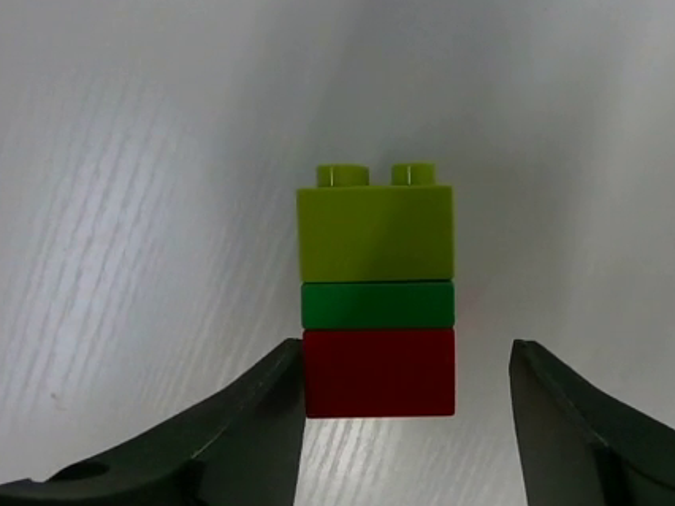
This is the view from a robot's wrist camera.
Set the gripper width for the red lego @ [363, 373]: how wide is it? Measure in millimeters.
19 mm

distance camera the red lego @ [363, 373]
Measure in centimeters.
12.9 cm

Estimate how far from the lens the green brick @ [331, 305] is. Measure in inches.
5.0 in

